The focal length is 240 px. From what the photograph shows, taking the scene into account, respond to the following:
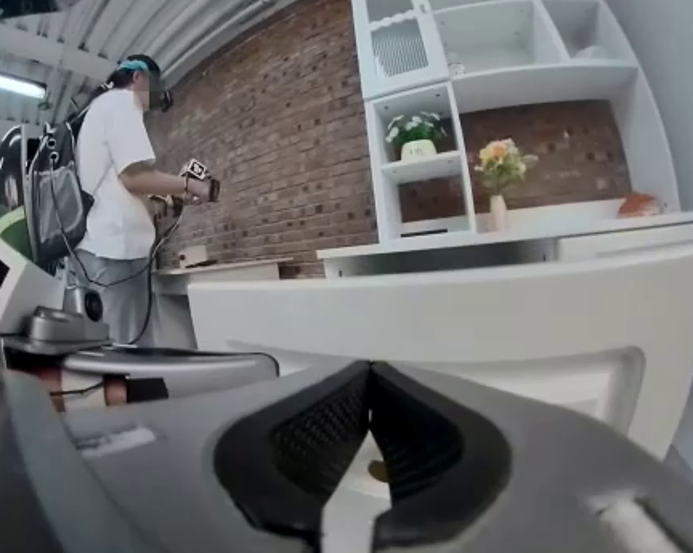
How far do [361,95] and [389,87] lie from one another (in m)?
0.447

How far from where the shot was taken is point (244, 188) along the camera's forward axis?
1.358 metres

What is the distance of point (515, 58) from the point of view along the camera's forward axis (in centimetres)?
60.1

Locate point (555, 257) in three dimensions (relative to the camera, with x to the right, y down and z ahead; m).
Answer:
(0.293, -0.018, 0.269)

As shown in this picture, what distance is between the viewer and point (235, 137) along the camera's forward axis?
1.351 m

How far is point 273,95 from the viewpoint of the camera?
1.190 m

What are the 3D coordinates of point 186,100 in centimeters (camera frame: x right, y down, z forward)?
(-142.9, -144.9, 157.3)

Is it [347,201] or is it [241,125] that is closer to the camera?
[347,201]

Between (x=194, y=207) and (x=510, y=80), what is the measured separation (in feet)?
6.485

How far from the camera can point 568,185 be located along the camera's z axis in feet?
2.249

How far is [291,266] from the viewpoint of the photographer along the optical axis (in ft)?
4.203

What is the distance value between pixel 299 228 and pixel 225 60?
5.136 feet

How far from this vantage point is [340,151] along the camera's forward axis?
1.072 meters

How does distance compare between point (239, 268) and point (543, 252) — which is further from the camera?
point (239, 268)

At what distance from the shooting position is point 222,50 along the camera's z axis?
53.40 inches

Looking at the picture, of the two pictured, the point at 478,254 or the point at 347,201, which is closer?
the point at 478,254

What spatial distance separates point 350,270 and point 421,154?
0.512m
